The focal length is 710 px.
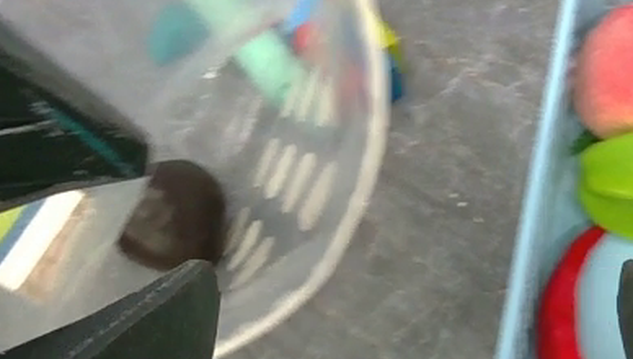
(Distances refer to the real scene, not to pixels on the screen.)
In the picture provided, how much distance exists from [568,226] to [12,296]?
1.047ft

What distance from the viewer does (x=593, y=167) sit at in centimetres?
34.1

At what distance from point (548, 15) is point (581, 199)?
0.151 m

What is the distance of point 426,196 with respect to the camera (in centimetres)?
40.6

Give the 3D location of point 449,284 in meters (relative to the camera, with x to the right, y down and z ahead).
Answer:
(0.073, 0.057, 0.378)

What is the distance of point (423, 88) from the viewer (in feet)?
1.447

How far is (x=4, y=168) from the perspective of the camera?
208mm

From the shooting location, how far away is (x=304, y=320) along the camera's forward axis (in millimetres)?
390

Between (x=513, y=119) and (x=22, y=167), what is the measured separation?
0.945ft

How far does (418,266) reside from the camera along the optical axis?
387 millimetres

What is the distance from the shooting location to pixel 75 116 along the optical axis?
0.693 feet

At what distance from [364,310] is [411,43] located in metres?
0.182

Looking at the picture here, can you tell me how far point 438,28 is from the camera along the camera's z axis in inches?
18.12

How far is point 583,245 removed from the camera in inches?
13.91

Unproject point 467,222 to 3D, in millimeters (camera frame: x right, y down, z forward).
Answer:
(86, 25, 392)

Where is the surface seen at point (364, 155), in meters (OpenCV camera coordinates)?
(0.013, -0.006, 0.179)
